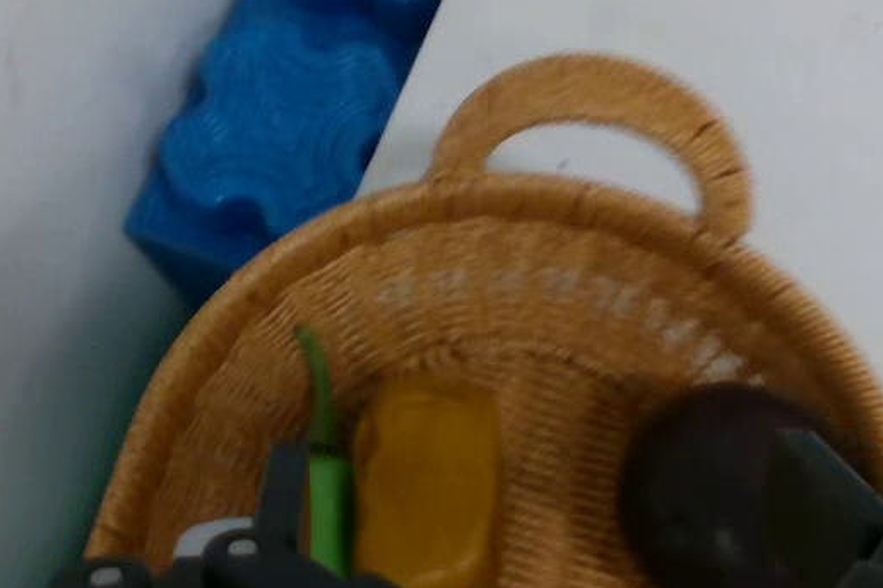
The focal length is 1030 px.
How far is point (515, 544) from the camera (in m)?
0.40
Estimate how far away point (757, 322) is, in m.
0.37
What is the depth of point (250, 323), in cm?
38.0
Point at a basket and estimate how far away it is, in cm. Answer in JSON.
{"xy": [575, 296], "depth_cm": 41.0}
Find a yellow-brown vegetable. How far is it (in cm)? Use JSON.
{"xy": [426, 446], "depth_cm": 36.3}
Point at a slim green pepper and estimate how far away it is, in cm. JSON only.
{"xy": [327, 469], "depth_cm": 38.4}
